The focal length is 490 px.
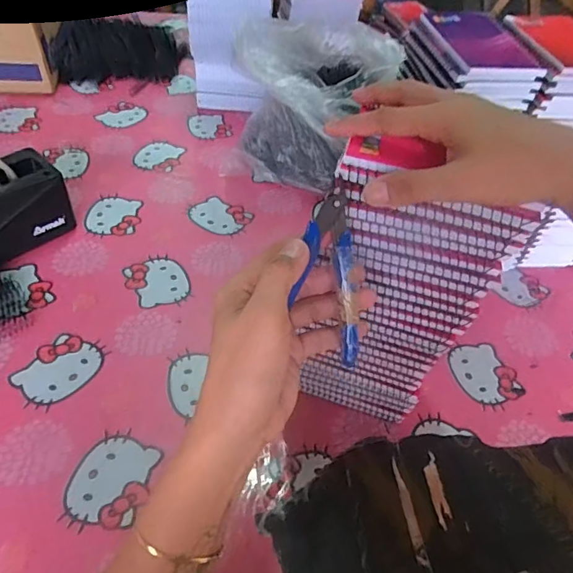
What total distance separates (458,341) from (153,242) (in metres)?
0.414

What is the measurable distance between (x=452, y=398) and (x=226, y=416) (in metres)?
0.357

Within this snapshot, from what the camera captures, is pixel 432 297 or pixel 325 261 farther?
pixel 432 297

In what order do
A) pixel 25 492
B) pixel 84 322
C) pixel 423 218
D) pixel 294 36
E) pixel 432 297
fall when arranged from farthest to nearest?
pixel 294 36 > pixel 84 322 > pixel 25 492 > pixel 432 297 > pixel 423 218

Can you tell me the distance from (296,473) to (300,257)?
0.865 feet

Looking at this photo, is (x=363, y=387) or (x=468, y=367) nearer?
(x=363, y=387)

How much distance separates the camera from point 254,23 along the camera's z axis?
67.7cm

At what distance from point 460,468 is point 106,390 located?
0.366m

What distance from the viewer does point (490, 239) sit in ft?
1.043

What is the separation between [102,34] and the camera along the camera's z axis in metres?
0.921

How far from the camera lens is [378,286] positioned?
37.5 cm

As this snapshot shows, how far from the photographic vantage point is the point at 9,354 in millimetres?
524

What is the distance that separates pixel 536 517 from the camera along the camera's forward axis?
0.460 m

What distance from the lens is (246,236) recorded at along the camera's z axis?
67.6cm

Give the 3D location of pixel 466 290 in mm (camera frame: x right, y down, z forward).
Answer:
(131, 3, 353)

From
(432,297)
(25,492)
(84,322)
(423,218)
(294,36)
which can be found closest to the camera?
(423,218)

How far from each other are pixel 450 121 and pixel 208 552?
0.960ft

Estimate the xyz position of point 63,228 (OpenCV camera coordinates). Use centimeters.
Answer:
(-29.5, -7.7, 64.5)

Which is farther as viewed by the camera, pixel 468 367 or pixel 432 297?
pixel 468 367

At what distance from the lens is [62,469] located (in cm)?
44.8

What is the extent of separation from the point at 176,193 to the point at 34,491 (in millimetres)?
439

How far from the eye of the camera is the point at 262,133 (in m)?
0.775

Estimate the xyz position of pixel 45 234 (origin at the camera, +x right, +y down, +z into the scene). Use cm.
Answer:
(-30.9, -6.7, 62.5)
